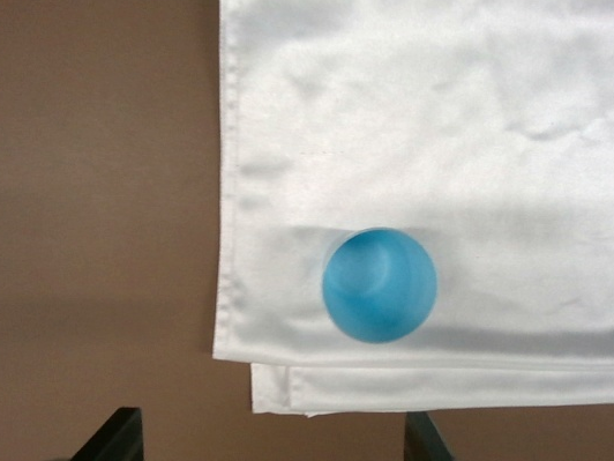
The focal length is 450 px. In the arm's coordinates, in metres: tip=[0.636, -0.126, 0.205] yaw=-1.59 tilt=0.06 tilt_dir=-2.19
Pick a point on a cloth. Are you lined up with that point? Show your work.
Cloth: pixel (485, 119)
Going straight down, the gripper lands at: (277, 309)
Offset right in the picture ≈ 0.169 m
Offset up in the picture ≈ 0.147 m
Picture right, in the arm's axes = (cos(yaw), sin(yaw)) = (cos(-1.59), sin(-1.59)) = (-0.019, -1.000)
Picture up, in the arm's axes = (-sin(yaw), cos(yaw)) = (1.000, -0.019)
Move = offset right × picture right + offset up × picture up = 0.169 × (-0.019, -1.000) + 0.147 × (1.000, -0.019) = (0.144, -0.172) m
Target = tip + move = (0.636, -0.126) + (0.144, -0.172) = (0.780, -0.298) m
Distance to move = √(0.144² + (-0.172)²) = 0.224 m
Lined up (within 0.02 m)? 0.224 ≥ 0.02, so no
